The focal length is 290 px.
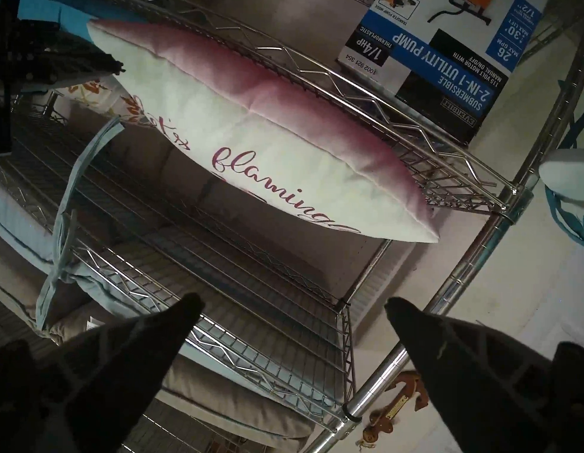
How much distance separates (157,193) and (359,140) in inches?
26.57

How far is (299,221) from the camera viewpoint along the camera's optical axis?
93.4 centimetres

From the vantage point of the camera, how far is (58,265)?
0.389m

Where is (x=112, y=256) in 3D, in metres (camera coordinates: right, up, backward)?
(-0.288, -0.047, -0.441)

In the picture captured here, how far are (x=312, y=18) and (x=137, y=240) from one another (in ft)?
2.510

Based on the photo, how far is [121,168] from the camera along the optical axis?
86.2cm

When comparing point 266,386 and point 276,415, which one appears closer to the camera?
point 266,386

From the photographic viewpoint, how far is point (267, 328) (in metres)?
0.510

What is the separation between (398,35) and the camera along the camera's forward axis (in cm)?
33.7

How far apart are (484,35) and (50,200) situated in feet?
2.328

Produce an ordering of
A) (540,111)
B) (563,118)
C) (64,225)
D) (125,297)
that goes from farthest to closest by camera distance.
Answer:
(540,111)
(125,297)
(64,225)
(563,118)

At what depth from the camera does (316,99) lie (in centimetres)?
32.4

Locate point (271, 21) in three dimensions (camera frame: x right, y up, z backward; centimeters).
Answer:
(-6.0, 60.4, -80.6)

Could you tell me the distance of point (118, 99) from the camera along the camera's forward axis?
51.8 centimetres

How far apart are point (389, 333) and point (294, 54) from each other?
81.3 centimetres

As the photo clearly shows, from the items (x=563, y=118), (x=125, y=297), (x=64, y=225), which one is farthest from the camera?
(x=125, y=297)

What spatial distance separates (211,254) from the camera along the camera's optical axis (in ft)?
2.182

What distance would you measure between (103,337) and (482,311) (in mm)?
982

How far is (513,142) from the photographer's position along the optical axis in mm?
732

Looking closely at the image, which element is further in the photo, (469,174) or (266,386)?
(266,386)

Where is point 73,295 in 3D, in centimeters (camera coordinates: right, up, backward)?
(-39.0, -12.2, -46.8)

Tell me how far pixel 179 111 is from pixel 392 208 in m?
0.267

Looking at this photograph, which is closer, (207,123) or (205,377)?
(207,123)
